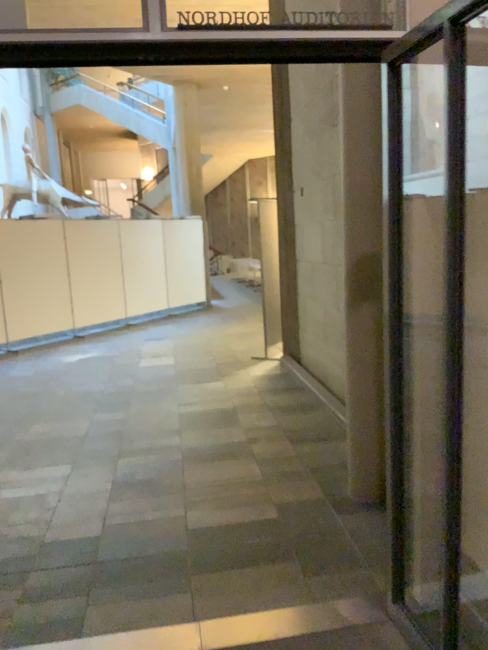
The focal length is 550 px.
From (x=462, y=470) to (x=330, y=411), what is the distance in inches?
121

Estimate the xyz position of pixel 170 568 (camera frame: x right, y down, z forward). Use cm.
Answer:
(-34, 118, 256)

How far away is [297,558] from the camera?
2592mm

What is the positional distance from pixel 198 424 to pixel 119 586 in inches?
83.2

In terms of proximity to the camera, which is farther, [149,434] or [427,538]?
[149,434]

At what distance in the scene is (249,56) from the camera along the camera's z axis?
6.03ft

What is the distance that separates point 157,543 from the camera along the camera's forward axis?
2.78m

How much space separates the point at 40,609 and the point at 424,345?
1.93 m

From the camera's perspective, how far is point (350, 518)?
2920mm

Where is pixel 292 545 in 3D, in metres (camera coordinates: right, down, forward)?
(0.24, 1.13, 2.70)

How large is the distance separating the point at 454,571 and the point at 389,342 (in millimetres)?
858

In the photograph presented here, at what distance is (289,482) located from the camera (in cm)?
339

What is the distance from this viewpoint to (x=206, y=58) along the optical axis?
1820 millimetres

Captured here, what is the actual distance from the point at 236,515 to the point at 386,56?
7.75ft

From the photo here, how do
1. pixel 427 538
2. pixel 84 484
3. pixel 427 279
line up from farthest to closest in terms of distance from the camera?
pixel 84 484 → pixel 427 538 → pixel 427 279

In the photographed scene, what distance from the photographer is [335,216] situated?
4.79 meters

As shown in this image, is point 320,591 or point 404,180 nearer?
point 404,180

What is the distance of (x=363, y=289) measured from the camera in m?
2.95

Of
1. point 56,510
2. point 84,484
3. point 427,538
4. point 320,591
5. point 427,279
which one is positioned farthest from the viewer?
point 84,484

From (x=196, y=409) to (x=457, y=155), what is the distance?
376 centimetres

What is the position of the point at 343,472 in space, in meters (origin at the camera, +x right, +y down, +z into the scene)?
(0.64, 0.99, 3.49)

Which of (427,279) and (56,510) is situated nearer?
(427,279)

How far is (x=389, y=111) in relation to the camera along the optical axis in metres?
1.93
